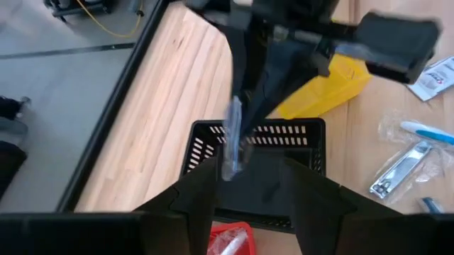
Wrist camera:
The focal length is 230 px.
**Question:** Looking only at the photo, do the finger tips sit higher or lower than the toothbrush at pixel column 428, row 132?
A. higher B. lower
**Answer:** B

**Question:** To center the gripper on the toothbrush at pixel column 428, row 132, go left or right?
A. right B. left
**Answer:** A

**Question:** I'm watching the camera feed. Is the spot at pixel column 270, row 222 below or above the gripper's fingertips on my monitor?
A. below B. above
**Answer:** A

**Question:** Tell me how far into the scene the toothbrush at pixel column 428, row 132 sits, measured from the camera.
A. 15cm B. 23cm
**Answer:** B

